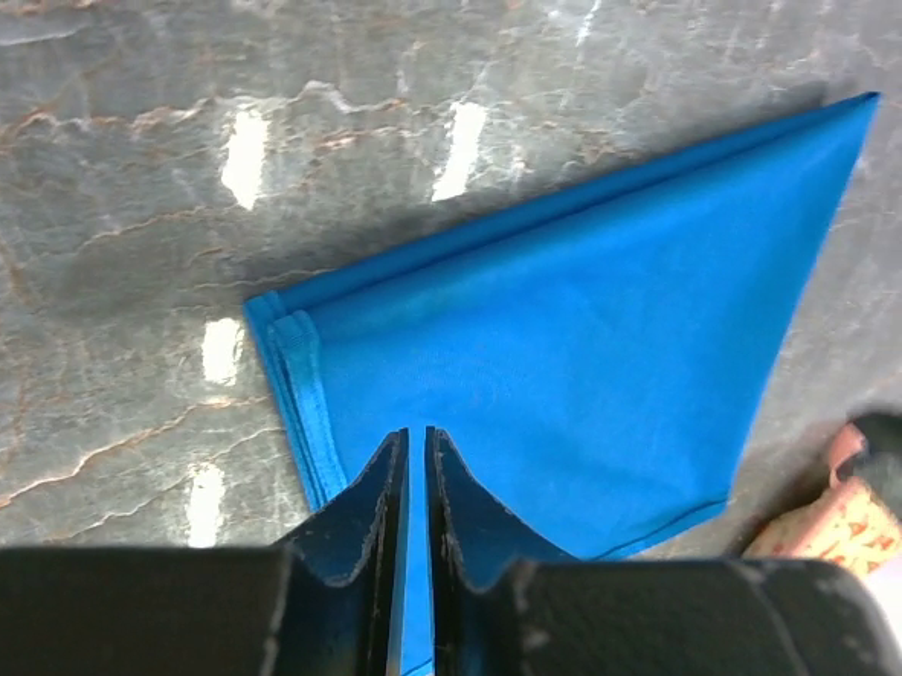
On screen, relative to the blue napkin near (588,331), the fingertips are lower.
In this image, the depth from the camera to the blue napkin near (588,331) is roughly 221 mm.
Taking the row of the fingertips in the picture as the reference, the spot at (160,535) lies below it.
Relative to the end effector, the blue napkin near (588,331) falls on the right.
